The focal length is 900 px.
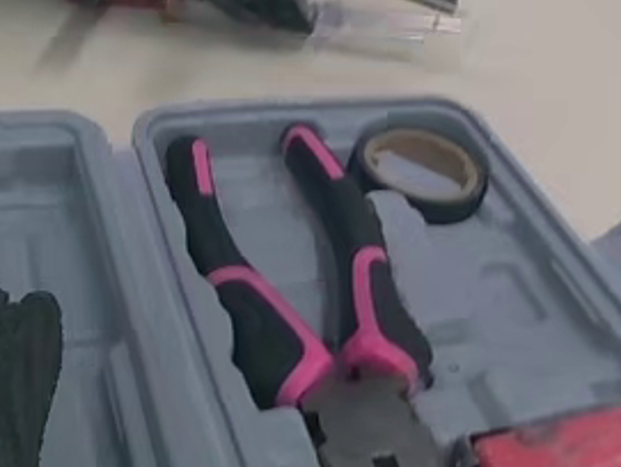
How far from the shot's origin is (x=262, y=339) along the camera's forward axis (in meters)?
0.226

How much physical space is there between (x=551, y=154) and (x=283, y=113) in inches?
4.29

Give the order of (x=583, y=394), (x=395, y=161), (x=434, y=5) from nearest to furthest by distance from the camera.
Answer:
1. (x=583, y=394)
2. (x=395, y=161)
3. (x=434, y=5)

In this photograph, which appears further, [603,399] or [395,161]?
[395,161]

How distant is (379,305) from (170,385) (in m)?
0.062

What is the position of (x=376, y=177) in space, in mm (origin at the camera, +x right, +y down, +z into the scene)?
(21, -18, 289)

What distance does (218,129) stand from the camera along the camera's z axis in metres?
0.287

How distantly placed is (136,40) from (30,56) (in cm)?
4.1

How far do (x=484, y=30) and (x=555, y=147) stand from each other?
84 millimetres

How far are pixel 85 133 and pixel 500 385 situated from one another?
14.1 centimetres

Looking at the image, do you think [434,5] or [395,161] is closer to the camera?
[395,161]

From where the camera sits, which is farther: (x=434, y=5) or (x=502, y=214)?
(x=434, y=5)

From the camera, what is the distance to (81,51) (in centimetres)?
33.3

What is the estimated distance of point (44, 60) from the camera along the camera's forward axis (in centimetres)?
32.4

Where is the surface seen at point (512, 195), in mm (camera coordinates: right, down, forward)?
(66, -13, 294)

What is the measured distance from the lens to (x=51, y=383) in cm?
10.1

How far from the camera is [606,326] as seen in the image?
0.259 m

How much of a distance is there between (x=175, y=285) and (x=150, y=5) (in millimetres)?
171

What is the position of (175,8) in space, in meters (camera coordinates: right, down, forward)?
(-0.055, -0.092, 0.364)

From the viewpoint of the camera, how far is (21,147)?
26.4 centimetres

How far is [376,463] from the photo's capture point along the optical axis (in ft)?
0.683

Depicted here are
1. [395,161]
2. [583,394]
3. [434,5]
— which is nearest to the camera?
[583,394]

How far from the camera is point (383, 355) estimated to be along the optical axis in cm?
22.7
